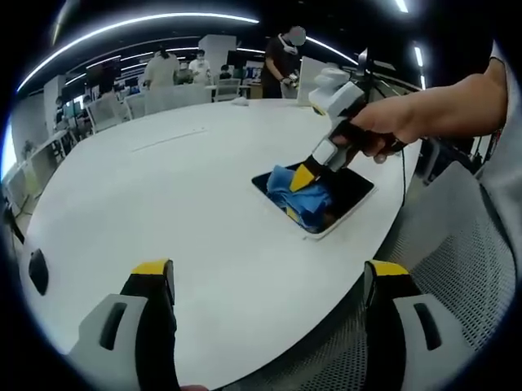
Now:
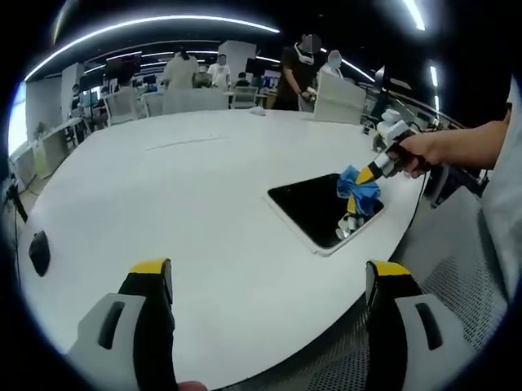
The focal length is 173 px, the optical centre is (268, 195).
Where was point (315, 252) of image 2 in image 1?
[304, 238]
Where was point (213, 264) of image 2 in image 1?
[202, 259]
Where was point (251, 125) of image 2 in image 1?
[234, 116]
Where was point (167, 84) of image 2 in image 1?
[149, 84]
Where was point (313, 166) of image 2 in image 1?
[299, 151]
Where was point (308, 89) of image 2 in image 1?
[290, 76]
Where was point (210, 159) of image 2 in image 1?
[193, 154]
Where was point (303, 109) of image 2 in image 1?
[285, 96]
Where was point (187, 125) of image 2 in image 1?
[170, 122]
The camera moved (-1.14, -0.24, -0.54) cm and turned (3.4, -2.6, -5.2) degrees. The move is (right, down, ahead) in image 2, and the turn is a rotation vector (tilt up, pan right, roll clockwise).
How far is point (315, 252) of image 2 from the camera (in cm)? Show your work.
Same point in image 1: (304, 238)
Lens distortion: small
Without the rotation = (304, 238) rotated by (-3.4, 2.6, 5.2) degrees = (308, 253)
Disparity in x = 308 - 315 = -7 px, too small to triangulate
Estimated depth: about 23.4 cm
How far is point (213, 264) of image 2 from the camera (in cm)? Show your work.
Same point in image 1: (202, 259)
Lens distortion: too large to triangulate
Estimated depth: about 20.0 cm
